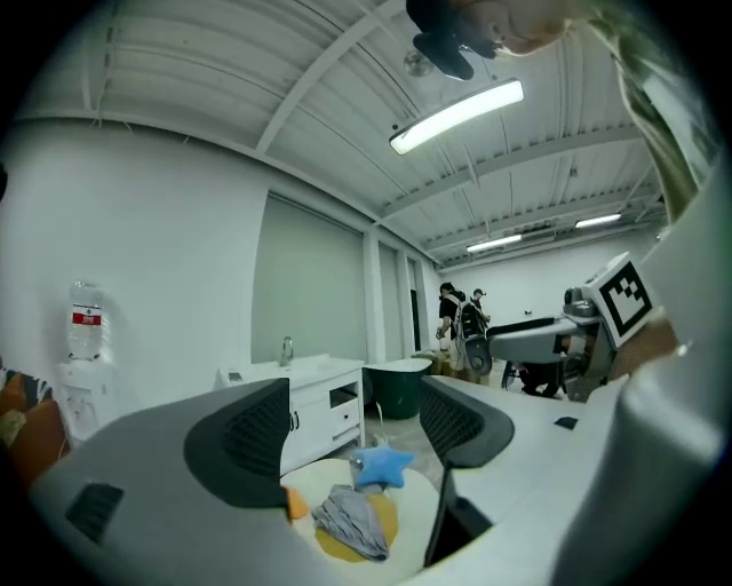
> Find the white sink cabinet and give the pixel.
<310, 405>
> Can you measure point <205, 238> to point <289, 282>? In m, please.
0.85m
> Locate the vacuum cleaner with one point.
The camera can't see the vacuum cleaner from here.
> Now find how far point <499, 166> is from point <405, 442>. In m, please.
3.05m
